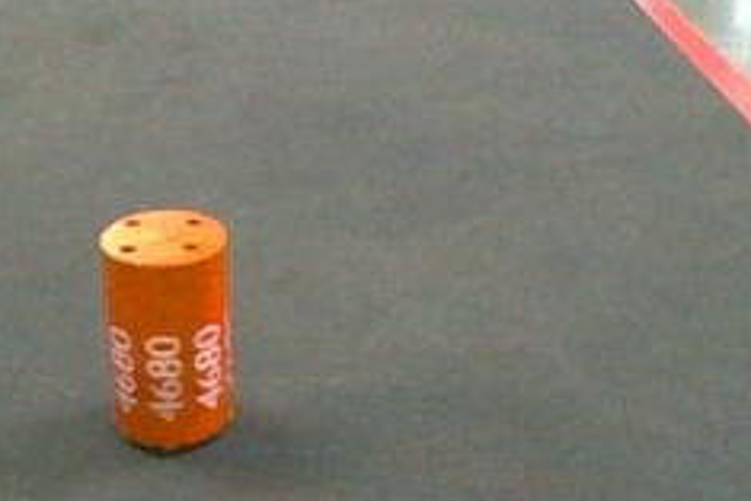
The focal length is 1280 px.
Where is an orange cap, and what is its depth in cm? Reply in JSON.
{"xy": [167, 333], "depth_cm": 44.2}
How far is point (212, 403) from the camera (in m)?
0.464
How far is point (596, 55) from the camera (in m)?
0.917
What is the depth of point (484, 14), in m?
1.010
